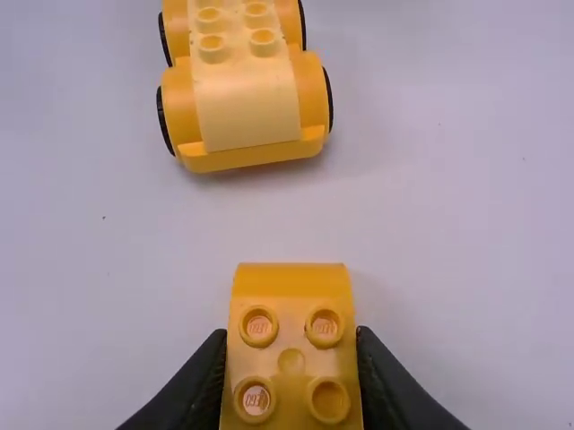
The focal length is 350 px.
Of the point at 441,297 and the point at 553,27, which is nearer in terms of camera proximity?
the point at 441,297

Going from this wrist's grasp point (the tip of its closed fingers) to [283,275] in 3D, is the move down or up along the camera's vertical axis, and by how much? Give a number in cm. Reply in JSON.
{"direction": "up", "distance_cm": 2.0}

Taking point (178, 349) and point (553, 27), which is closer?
point (178, 349)

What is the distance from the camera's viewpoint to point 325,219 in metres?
0.13

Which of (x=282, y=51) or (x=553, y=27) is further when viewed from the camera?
(x=553, y=27)

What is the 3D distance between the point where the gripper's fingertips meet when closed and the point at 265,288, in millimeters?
19

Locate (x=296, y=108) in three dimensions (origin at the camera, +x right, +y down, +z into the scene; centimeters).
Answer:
(0.3, -3.5, 11.3)

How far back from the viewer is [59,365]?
103 mm

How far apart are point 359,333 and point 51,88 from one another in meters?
0.18

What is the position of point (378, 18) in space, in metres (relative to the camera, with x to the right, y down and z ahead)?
(0.049, -0.109, 0.188)

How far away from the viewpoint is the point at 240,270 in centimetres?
9.7

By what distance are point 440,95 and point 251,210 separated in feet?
0.34

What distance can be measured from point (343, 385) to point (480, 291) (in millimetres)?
63

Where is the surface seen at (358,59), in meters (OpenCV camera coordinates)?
(0.034, -0.078, 0.171)

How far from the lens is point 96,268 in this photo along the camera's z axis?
0.12 metres

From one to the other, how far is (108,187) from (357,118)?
0.346 feet

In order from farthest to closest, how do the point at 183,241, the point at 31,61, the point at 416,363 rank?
the point at 31,61 → the point at 183,241 → the point at 416,363

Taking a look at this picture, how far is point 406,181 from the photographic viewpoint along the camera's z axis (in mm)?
135

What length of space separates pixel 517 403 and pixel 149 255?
0.12 metres

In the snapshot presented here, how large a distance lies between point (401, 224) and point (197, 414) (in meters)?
0.09

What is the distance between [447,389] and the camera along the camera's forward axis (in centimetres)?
9.9

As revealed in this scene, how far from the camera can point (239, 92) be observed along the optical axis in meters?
0.11

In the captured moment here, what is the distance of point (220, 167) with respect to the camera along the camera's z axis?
12.4 centimetres

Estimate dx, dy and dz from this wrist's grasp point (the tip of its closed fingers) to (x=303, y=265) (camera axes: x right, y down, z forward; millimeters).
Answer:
(4, -22, 5)

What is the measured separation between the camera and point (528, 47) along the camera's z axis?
17.4 centimetres

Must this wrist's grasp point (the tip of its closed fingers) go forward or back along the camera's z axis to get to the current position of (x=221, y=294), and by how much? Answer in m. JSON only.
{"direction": "forward", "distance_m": 0.019}

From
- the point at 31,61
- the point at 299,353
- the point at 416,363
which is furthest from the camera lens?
the point at 31,61
